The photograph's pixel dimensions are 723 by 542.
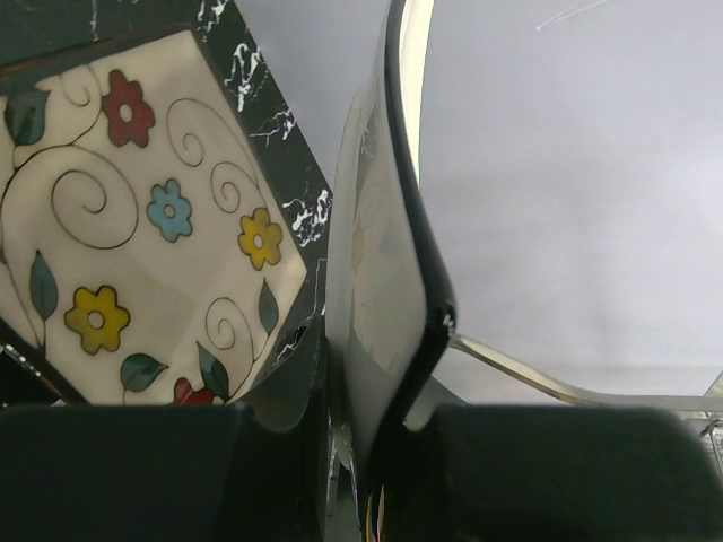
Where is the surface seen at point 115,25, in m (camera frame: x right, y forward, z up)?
(-0.150, 0.265, 0.152)

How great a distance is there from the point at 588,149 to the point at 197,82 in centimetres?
33.7

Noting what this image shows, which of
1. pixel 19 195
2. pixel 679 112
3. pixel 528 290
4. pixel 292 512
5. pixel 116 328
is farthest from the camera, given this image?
pixel 528 290

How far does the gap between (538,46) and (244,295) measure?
300mm

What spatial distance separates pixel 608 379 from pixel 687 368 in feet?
0.339

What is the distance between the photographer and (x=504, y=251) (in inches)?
20.47

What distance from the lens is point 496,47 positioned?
0.355 metres

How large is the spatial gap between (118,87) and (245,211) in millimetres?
118

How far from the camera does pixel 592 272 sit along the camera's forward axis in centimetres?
51.5

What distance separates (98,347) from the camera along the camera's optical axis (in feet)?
0.676

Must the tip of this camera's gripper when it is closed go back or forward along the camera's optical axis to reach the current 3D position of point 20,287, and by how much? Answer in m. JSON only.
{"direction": "forward", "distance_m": 0.028}

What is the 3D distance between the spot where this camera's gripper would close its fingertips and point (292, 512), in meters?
0.085

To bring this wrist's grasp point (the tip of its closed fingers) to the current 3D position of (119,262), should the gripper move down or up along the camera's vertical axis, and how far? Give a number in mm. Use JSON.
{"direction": "up", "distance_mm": 26}

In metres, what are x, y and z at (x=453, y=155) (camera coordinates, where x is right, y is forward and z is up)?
(0.090, 0.440, 0.120)

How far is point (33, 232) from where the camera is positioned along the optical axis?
18.6 centimetres

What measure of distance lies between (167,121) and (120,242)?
0.281 ft

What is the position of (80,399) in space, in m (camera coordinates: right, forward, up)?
(-0.124, 0.192, -0.055)

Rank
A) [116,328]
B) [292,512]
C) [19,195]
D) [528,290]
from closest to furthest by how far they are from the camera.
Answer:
[292,512], [19,195], [116,328], [528,290]

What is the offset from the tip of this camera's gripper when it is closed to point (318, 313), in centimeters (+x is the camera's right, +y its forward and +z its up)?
(-4.5, 30.6, -2.0)

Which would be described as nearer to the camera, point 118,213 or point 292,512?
point 292,512

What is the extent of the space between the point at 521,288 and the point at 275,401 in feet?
1.734

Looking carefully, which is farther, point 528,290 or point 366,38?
point 528,290

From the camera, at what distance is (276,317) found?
33.8cm

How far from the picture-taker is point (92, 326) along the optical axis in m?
0.205

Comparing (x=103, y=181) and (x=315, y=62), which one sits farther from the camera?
(x=315, y=62)

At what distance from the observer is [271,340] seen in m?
0.326

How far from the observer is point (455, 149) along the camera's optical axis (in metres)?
0.434
